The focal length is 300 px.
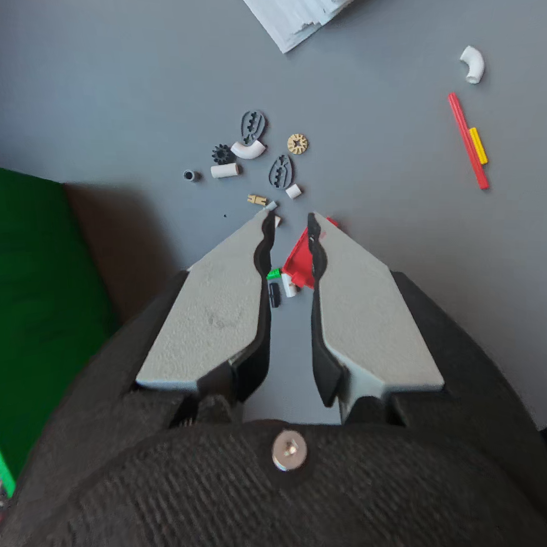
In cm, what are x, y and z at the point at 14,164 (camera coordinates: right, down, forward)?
(-17.2, -7.5, 20.6)

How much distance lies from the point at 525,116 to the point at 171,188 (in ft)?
0.760

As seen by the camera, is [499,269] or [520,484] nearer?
[520,484]

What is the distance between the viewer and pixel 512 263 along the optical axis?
18.7 cm

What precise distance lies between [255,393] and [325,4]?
24.9cm

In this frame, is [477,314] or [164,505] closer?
[164,505]

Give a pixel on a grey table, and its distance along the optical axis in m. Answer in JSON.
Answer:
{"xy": [91, 60], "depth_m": 0.187}

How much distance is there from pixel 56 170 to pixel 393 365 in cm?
23.7

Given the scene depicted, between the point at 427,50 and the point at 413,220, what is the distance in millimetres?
106

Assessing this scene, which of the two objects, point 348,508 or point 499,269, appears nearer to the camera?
point 348,508

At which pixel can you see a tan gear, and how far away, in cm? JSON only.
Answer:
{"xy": [298, 143], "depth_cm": 18.4}

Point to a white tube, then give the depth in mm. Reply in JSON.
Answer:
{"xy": [225, 171], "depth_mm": 186}

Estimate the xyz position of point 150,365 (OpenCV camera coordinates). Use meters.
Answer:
(-0.027, 0.020, 0.072)

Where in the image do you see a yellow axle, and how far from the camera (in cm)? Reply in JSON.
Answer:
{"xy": [478, 145], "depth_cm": 17.0}

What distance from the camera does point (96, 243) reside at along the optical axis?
8.34 inches

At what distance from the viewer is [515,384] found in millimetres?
203

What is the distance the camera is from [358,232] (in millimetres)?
193

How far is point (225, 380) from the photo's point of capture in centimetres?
7.1

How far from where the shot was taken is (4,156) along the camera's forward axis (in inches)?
8.08

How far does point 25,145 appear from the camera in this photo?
0.202 metres

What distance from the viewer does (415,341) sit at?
7.3 centimetres

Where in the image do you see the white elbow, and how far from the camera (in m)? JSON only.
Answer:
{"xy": [248, 150], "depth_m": 0.182}
